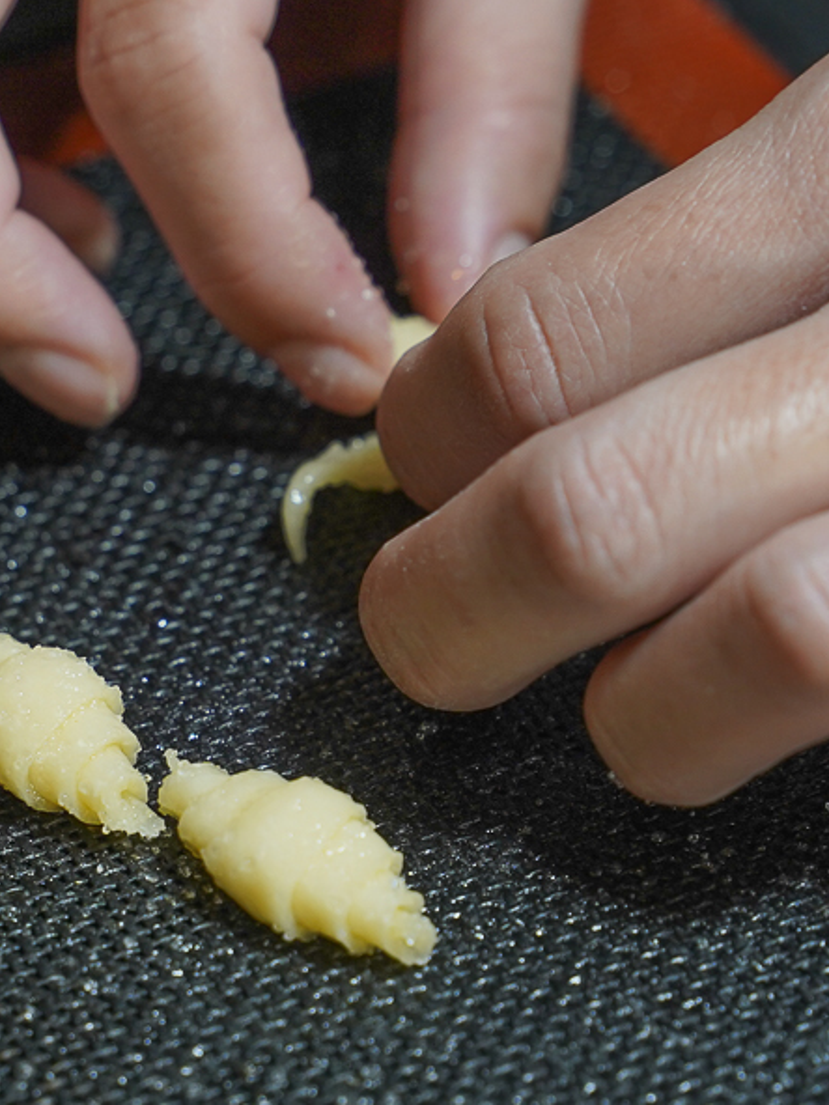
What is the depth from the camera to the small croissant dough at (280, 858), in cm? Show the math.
Edge pixels: (167, 751), (428, 958)
Physical span across the line of sight ≈ 2.7 cm
Span in pixels = √((428 - 167)² + (958 - 751)²) = 333 px
Focal length ≈ 3880 px
Depth = focal length · physical span / span in pixels = 3880 · 2.7 / 333 = 31.5 cm
